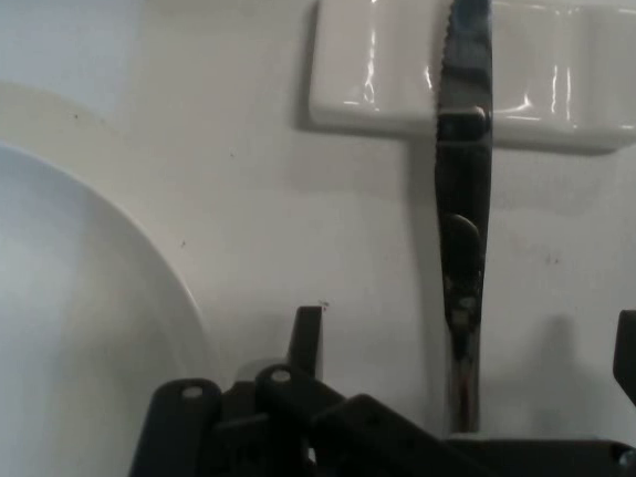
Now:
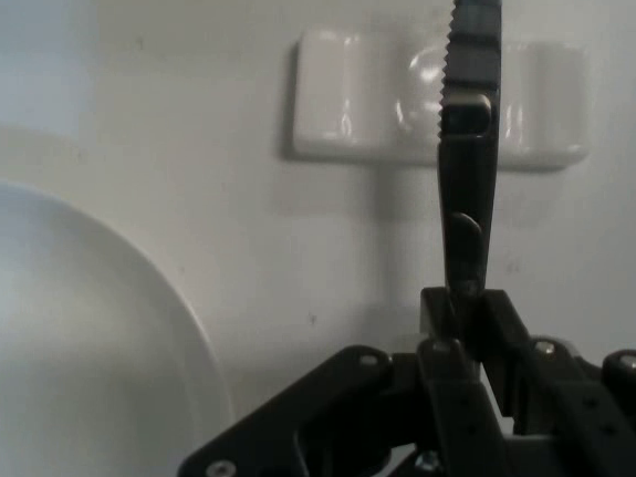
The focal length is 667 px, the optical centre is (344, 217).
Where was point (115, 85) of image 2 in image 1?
[120, 43]
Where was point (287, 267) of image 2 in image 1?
[298, 248]
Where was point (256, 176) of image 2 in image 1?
[268, 147]
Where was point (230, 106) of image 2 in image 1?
[243, 70]
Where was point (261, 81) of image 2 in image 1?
[278, 42]
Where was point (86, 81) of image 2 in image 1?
[90, 37]
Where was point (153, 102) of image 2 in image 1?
[160, 62]
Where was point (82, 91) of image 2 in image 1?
[85, 48]
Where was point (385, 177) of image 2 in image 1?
[411, 154]
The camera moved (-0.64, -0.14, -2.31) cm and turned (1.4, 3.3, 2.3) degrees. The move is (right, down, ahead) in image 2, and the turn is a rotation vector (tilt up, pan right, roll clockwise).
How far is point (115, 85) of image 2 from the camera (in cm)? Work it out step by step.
In image 1: (120, 43)
Lens distortion: small
With the camera's turn undone = (120, 43) rotated by (-1.4, -3.3, -2.3) degrees = (71, 67)
Parallax in x = 71 - 115 = -44 px
Pixels from centre = 71 - 344 = -273 px
Depth = (focal length × move right - pixels from centre × move ahead) / parallax = (667 × (-0.64) - (-273) × (-2.31)) / (-44) = (-426.88 - 630.63) / (-44) = -1057.51 / (-44) = 24.0 cm
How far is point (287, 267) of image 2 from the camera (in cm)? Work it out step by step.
In image 1: (298, 248)
Lens distortion: small
With the camera's turn undone = (298, 248) rotated by (-1.4, -3.3, -2.3) degrees = (261, 267)
Parallax in x = 261 - 287 = -26 px
Pixels from centre = 261 - 344 = -83 px
Depth = (focal length × move right - pixels from centre × move ahead) / parallax = (667 × (-0.64) - (-83) × (-2.31)) / (-26) = (-426.88 - 191.73) / (-26) = -618.61 / (-26) = 23.8 cm
